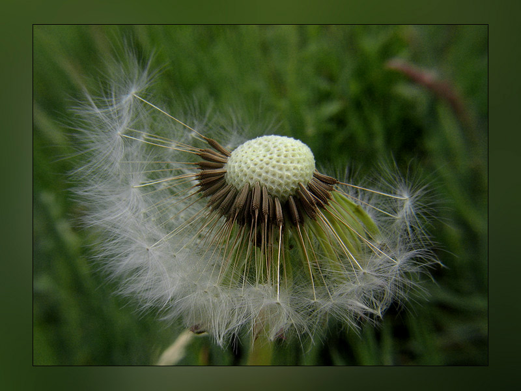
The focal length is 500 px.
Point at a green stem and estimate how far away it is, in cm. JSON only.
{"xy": [260, 351], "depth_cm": 7.1}
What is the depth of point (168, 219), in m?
0.073
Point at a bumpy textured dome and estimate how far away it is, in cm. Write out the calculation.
Position in the image: (271, 165)
Opposite edges: (225, 166), (314, 165)
Size in the image = √((314 − 225)² + (166 − 165)²) = 89 px
Actual size ≈ 1.1 cm
Depth = focal length × actual size / size in the image = 500 × 1.1 / 89 = 6.2 cm
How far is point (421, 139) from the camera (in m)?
0.082
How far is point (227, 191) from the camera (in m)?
0.064
